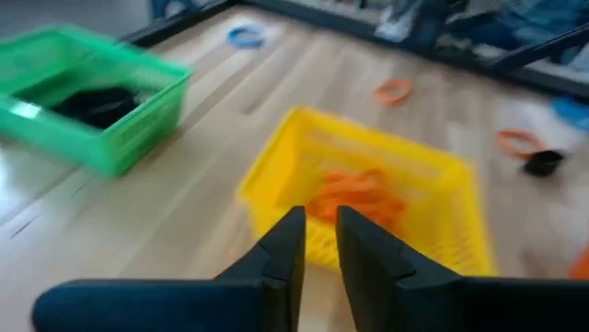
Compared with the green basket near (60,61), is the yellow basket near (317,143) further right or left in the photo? right
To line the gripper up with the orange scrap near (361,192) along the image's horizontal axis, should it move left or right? right
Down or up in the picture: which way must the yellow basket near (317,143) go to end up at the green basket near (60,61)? up
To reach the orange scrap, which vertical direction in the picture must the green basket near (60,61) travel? down
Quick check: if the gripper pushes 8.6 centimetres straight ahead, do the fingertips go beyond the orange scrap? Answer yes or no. no
